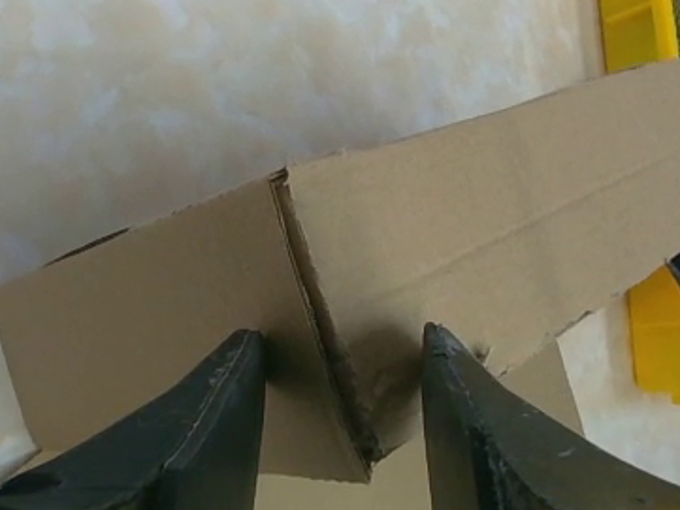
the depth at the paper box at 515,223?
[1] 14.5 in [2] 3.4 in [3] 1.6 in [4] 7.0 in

4

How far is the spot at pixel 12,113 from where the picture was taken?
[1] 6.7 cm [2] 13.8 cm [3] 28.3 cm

3

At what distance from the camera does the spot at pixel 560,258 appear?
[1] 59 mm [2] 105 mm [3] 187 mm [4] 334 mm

3

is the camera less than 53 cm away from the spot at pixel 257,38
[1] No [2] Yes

2

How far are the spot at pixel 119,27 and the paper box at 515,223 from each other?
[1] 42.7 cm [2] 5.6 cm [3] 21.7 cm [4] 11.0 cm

3

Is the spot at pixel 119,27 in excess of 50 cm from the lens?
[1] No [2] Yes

1

